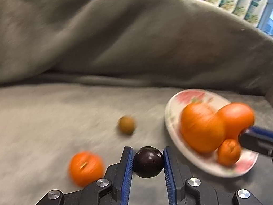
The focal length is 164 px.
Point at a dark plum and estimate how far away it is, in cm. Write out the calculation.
Position in the image: (147, 161)
Opposite edges: (148, 145), (148, 178)
Apparent size = 178 - 145 = 33 px
True size ~ 2.3 cm
Depth = focal length * true size / apparent size = 164 * 2.3 / 33 = 11.4 cm
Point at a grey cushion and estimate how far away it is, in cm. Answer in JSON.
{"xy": [19, 124], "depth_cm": 18.8}
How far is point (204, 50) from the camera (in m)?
0.297
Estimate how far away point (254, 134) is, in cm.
14.2
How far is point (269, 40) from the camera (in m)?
0.314
